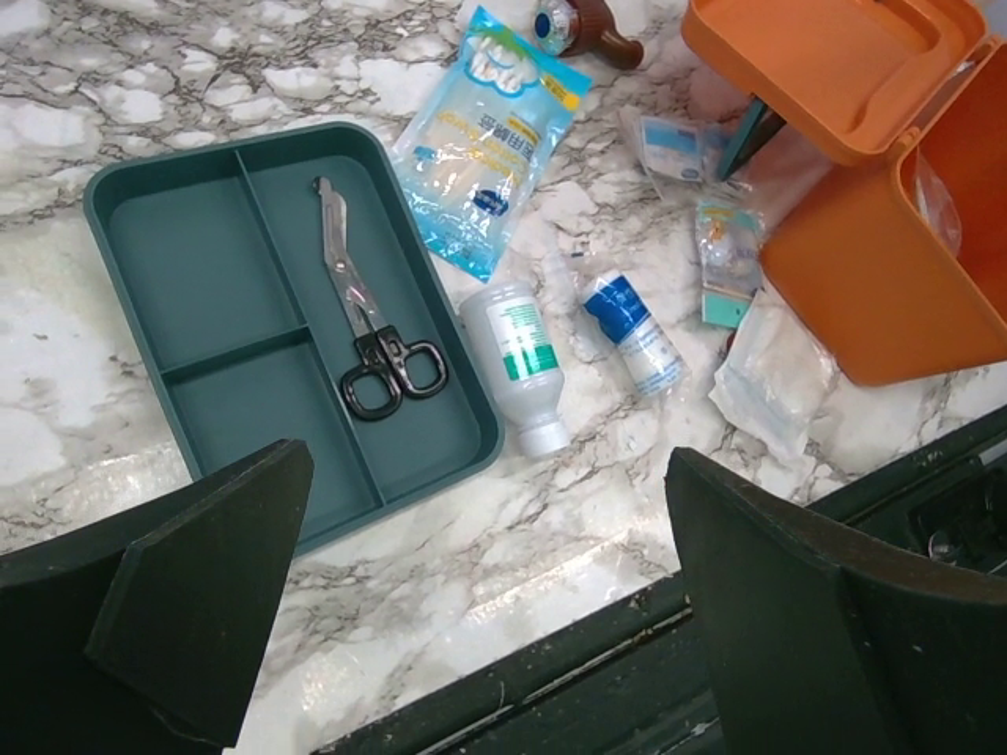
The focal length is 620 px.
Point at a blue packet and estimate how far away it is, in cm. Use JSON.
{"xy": [469, 158], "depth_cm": 39.3}
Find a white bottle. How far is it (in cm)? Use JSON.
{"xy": [515, 354], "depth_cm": 34.2}
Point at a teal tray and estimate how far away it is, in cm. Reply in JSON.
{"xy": [208, 235], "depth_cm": 33.8}
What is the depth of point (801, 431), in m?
0.456
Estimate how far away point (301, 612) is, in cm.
31.7
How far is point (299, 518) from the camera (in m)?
0.145
